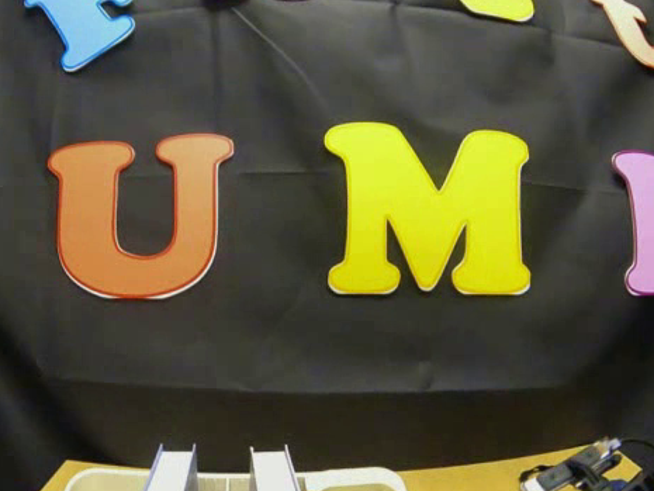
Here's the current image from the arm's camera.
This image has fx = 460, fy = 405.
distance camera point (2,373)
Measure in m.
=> It's 0.544 metres away.
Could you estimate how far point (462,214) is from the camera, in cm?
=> I'd estimate 64.8 centimetres.
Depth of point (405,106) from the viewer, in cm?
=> It's 65.1 centimetres away.
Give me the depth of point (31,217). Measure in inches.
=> I'd estimate 22.1 inches.
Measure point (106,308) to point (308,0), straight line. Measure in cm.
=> About 66.5 centimetres, straight-line.
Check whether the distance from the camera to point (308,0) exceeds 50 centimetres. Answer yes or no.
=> yes
